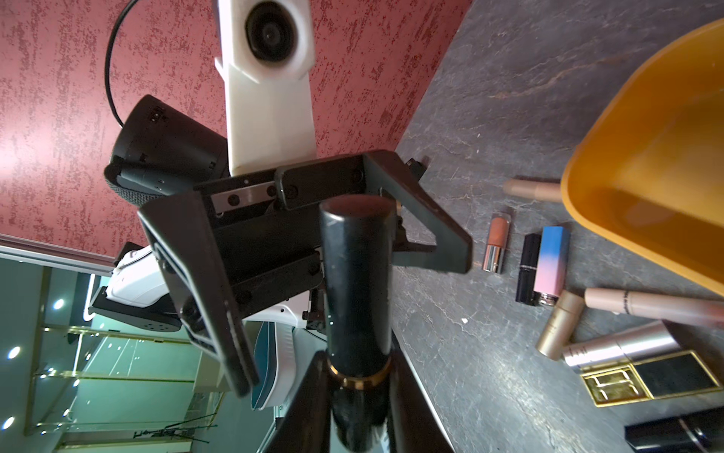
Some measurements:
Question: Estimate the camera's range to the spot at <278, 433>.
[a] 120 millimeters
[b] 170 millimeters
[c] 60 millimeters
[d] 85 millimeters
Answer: [c]

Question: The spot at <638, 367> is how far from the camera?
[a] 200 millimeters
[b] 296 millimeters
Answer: [a]

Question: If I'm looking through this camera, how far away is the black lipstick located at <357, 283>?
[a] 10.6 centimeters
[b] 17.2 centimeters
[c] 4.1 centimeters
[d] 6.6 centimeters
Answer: [d]

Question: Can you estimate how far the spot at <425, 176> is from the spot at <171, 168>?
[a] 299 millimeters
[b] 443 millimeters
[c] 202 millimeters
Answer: [b]

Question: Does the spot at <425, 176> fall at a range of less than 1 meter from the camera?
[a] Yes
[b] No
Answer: [a]

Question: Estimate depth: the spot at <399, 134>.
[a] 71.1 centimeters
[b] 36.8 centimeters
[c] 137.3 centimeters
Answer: [a]

